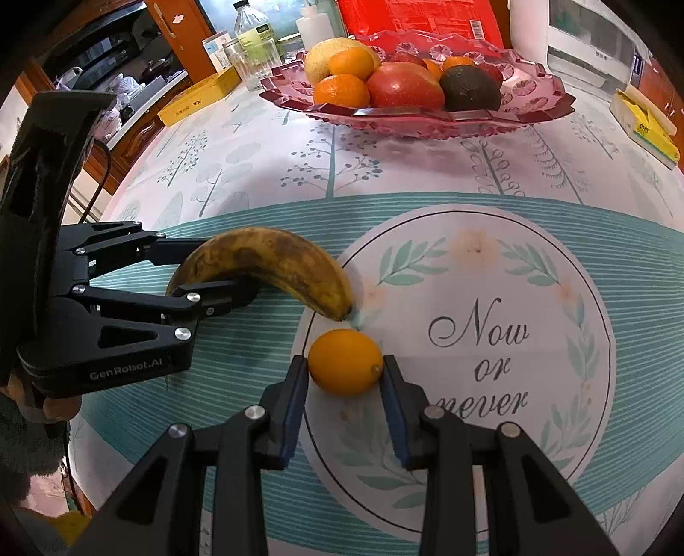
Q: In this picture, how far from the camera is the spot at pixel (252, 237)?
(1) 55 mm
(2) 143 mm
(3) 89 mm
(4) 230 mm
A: (2) 143 mm
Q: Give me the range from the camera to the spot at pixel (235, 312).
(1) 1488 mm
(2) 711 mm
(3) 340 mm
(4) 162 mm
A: (4) 162 mm
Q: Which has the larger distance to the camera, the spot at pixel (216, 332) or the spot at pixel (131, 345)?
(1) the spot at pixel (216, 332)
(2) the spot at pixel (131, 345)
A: (1) the spot at pixel (216, 332)
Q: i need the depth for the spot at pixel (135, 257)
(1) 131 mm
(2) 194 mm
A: (1) 131 mm
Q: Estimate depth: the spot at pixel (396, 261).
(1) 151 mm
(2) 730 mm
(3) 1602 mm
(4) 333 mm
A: (1) 151 mm
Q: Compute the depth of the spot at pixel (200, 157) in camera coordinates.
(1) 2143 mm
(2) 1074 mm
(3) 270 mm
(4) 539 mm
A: (3) 270 mm
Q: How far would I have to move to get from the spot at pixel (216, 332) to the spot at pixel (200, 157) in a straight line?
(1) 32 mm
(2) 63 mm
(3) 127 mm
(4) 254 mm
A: (4) 254 mm
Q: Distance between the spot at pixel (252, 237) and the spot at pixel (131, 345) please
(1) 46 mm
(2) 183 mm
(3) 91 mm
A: (3) 91 mm
